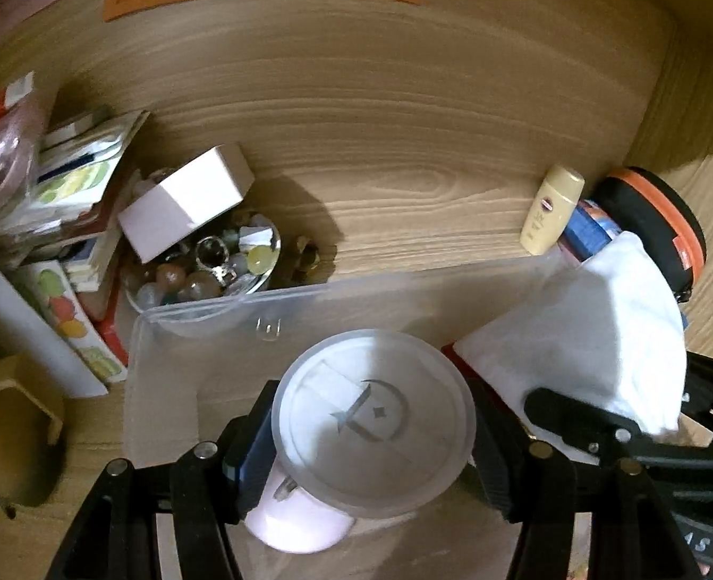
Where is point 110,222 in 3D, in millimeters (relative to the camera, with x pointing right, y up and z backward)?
(-129, 36, -134)

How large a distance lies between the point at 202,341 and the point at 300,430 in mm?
129

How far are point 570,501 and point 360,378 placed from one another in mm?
70

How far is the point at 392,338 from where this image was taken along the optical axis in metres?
0.108

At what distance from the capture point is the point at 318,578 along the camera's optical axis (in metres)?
0.115

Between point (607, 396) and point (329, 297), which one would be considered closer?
point (607, 396)

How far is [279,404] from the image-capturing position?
0.094 meters

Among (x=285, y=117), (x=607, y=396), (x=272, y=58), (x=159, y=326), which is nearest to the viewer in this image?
(x=607, y=396)

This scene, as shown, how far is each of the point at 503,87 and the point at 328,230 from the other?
190 mm

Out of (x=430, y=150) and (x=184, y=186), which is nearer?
(x=184, y=186)

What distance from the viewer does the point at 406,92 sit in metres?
0.200

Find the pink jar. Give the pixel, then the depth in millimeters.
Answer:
(358, 447), 86 millimeters

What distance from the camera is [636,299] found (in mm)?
95

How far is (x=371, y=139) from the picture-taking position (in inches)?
8.75

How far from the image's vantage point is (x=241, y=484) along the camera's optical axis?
0.068 metres

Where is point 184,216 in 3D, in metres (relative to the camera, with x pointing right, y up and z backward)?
(-0.089, 0.038, -0.150)

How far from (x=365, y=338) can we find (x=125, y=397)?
100 millimetres

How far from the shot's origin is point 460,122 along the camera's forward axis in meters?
0.226

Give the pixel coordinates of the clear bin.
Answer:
[321,299]
